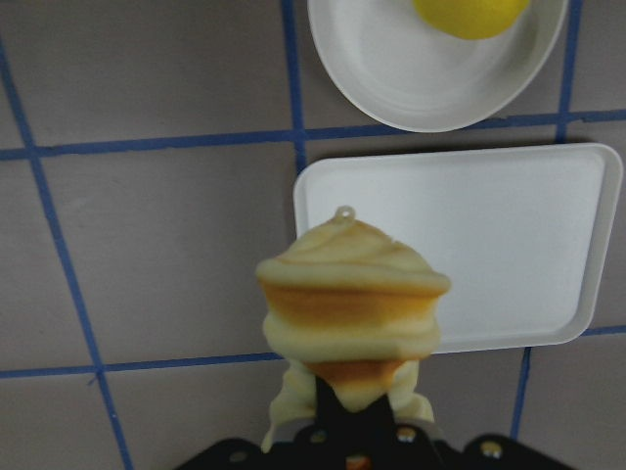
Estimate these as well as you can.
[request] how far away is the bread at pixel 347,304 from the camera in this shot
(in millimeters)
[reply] Approx. 135 mm.
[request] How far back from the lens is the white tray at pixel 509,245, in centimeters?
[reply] Approx. 46 cm.
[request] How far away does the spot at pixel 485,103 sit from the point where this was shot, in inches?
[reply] Approx. 15 in.
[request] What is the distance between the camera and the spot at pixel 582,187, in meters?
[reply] Approx. 0.44 m.
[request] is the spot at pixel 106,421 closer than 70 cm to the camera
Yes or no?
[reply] Yes.
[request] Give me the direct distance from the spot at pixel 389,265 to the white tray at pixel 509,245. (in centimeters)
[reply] Approx. 37 cm.
